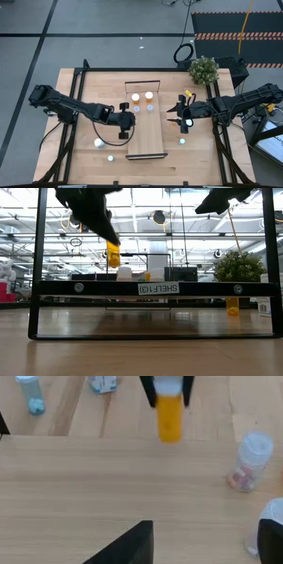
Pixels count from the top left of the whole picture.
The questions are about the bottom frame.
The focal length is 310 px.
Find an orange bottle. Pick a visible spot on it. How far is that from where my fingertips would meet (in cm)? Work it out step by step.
Where the fingertips would meet: pixel (206, 532), depth ≈ 10.9 cm
Orange bottle: pixel (168, 416), depth ≈ 27.3 cm
Ahead = object depth − fingertip depth = 27.3 − 10.9 = 16.4 cm
Right of the fingertips ≈ -1.7 cm
Down from the fingertips ≈ -7.4 cm
Total distance = √(ahead² + right² + down²) = √(16.4² + (-1.7)² + (-7.4)²) = 18.1 cm
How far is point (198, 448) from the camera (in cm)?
36.8
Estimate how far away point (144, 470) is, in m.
0.340
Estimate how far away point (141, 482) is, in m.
0.330
